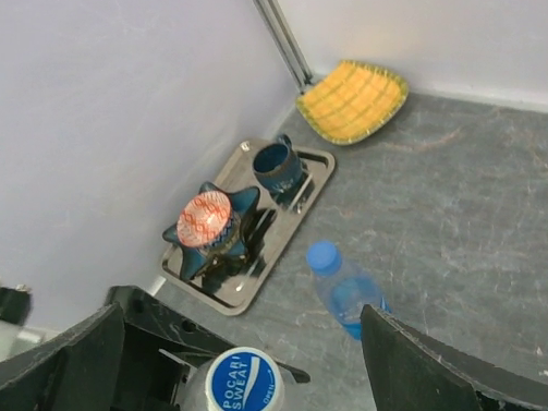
To avoid a collision with the blue bottle, should the gripper sidestep left or right?
Answer:
Left.
Which direction, right or left, gets the blue bottle over to the white-and-blue cap at [242, 390]?
Answer:
Left.
The blue cap at [323, 257] is fixed in place. Closer to the camera or farther from it: which way does the white-and-blue cap at [242, 390] have to go to reach it?
Answer:
Farther.
Depth check: is the white-and-blue cap at [242, 390] closer to or farther from the camera than the blue bottle is? Answer closer or farther.
Answer:
Closer.
